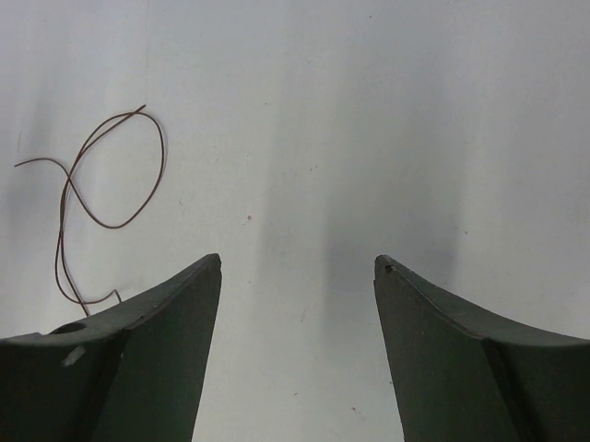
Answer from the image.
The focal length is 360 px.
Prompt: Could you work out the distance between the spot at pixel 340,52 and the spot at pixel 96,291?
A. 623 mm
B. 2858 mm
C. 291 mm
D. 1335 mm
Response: C

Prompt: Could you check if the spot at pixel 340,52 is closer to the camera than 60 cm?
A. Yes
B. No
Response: A

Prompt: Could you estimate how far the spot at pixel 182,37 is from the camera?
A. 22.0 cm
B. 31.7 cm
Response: B

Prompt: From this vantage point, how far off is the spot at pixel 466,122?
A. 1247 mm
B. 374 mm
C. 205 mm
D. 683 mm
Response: C

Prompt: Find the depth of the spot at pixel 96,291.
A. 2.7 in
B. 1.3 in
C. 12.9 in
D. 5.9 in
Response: C

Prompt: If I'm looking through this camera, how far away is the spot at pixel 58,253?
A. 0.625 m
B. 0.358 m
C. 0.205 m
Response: B

